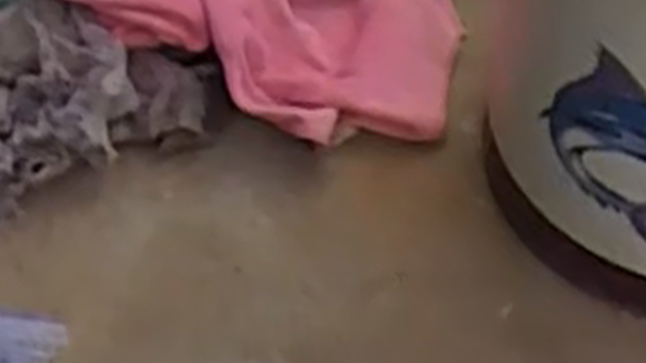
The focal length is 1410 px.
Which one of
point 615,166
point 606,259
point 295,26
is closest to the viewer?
point 615,166

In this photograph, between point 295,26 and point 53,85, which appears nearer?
point 53,85

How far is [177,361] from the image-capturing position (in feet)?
2.836

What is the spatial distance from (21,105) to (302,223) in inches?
7.83

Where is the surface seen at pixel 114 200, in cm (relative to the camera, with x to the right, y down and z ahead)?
(-13.8, 1.3, 93.4)

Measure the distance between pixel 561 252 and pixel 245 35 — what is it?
259 mm

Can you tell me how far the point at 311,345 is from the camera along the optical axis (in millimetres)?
871

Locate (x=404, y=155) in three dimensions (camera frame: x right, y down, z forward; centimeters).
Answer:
(5.6, -1.8, 96.0)

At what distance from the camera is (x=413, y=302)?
0.886 m

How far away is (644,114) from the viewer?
0.734 m

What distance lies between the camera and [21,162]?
91.7 cm

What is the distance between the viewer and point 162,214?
3.051 feet

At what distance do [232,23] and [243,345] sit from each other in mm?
221

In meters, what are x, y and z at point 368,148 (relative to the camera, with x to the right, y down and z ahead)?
(0.031, -0.022, 0.960)

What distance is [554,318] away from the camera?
87.6 centimetres

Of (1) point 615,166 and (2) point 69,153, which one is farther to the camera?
(2) point 69,153

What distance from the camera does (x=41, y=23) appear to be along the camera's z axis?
94.0 cm

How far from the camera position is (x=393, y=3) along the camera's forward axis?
102.4 centimetres

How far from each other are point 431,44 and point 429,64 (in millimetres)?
18

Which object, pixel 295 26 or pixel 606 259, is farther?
pixel 295 26

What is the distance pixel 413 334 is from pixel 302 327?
69mm

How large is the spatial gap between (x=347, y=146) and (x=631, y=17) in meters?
0.306

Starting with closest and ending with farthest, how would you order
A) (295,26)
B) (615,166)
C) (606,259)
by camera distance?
(615,166)
(606,259)
(295,26)
